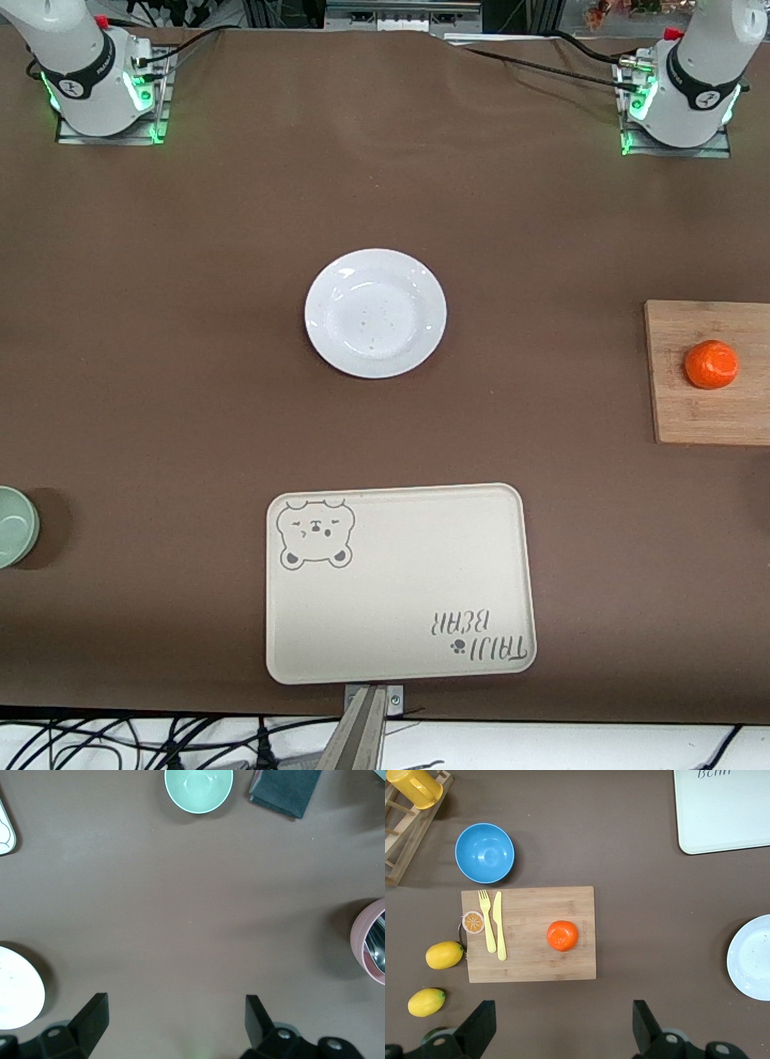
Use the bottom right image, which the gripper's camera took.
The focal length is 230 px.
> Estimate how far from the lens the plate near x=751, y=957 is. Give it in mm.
The z-distance from the camera to the plate near x=751, y=957 is 602 mm.
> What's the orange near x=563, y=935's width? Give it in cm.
The estimated width of the orange near x=563, y=935 is 7.3 cm.
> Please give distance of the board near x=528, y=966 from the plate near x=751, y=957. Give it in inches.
A straight line from the board near x=528, y=966 to the plate near x=751, y=957 would be 22.7 in long.
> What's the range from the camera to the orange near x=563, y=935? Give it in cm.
The orange near x=563, y=935 sits 52.2 cm from the camera.
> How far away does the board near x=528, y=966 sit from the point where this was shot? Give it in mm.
The estimated depth of the board near x=528, y=966 from the camera is 595 mm.
